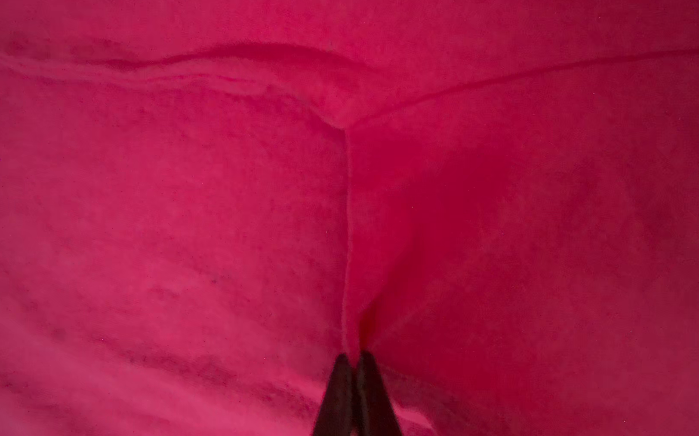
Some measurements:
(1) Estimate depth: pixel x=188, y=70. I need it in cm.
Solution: 9.2 cm.
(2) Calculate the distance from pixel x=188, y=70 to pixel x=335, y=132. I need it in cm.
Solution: 5.1 cm.
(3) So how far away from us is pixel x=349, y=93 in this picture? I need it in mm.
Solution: 89 mm.
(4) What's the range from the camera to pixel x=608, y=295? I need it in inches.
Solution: 3.7 in.
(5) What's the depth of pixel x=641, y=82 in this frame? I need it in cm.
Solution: 8.1 cm.
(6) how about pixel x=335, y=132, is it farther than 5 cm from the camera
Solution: Yes.
